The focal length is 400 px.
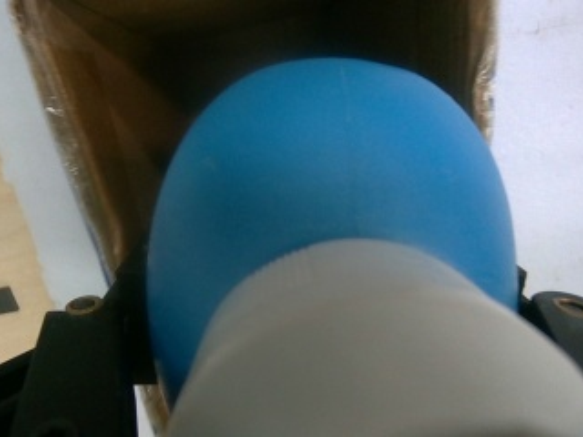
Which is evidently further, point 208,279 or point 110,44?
point 110,44

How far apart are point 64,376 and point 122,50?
110 millimetres

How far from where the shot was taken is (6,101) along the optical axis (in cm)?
23.6

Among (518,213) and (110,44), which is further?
(518,213)

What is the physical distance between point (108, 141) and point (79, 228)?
0.188m

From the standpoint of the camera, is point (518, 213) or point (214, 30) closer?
point (214, 30)

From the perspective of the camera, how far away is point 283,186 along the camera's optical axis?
0.266 feet

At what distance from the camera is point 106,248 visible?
0.091 m

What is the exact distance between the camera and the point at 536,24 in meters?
0.247

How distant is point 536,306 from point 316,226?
54 mm

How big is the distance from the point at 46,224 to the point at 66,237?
0.016 m

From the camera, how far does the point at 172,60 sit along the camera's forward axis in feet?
0.741

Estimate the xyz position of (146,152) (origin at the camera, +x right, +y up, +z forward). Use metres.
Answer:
(-0.050, 0.023, 0.134)

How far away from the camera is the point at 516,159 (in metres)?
0.271

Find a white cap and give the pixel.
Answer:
[370, 345]

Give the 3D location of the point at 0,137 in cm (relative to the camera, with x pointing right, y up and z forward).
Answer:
(-19.0, 5.3, 24.3)

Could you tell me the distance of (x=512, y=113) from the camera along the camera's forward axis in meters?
0.262

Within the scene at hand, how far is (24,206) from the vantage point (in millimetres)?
259
